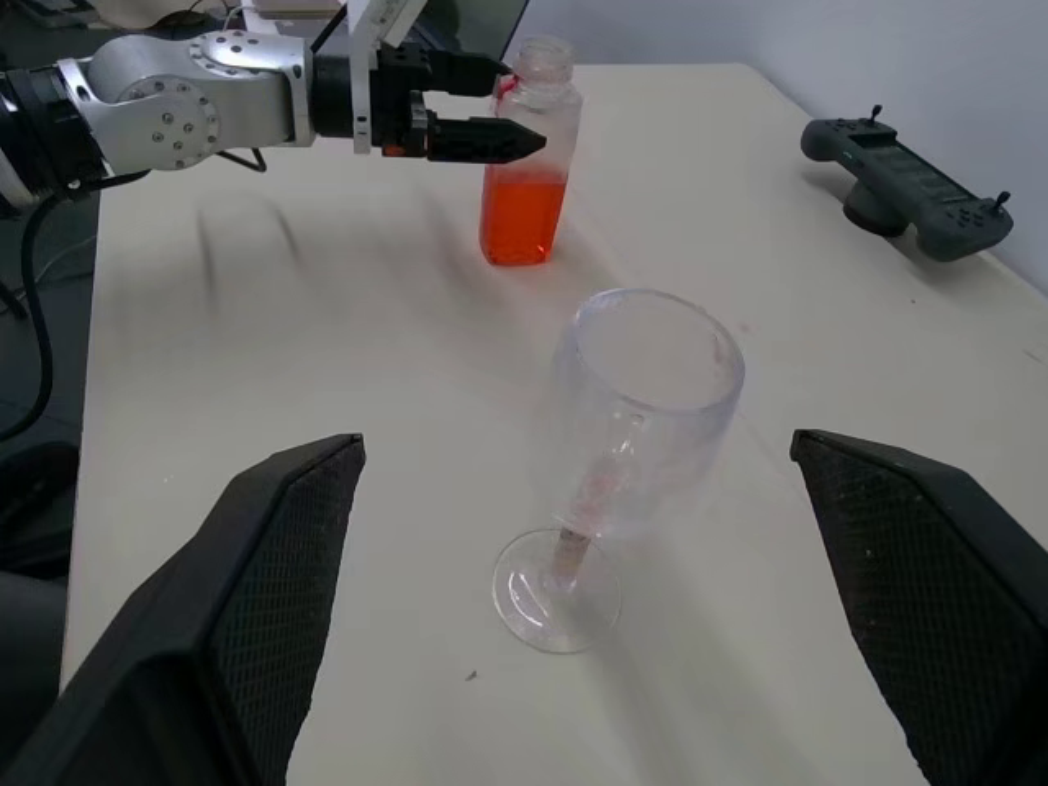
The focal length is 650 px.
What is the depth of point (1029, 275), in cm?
60.2
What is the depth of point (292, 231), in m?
0.49
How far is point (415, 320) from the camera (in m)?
0.45
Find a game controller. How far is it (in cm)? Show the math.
Position in the image: (901, 192)
Edge pixels: (807, 125), (988, 246)
Apparent size = sqrt((988 - 807)^2 + (246 - 125)^2) = 218 px
True size: about 20.5 cm
Distance from the camera = focal length * true size / apparent size = 650 * 20.5 / 218 = 61.1 cm
